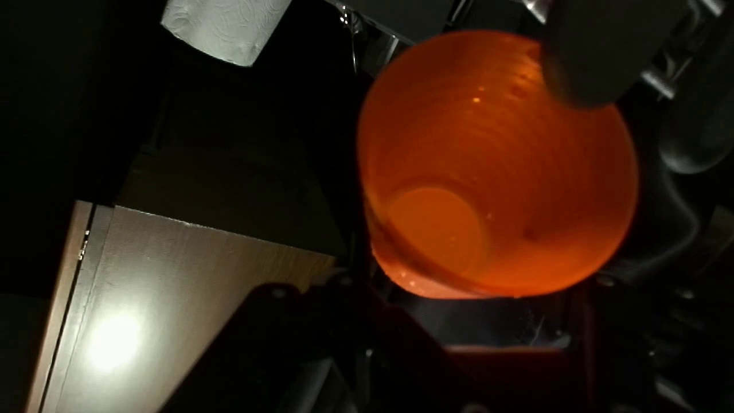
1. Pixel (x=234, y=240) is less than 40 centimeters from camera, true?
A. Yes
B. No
B
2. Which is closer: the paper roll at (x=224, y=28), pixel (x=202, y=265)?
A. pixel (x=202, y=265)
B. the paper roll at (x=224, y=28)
B
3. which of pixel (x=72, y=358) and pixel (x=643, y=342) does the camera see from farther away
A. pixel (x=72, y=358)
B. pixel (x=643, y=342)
A
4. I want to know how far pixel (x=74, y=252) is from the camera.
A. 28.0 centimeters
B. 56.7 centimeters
B
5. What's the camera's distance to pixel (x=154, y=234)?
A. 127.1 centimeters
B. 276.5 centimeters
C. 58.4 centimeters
C
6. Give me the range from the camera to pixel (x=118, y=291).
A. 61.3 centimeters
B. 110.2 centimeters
A
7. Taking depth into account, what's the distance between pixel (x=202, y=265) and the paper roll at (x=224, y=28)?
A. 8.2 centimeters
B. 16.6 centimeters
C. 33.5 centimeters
C
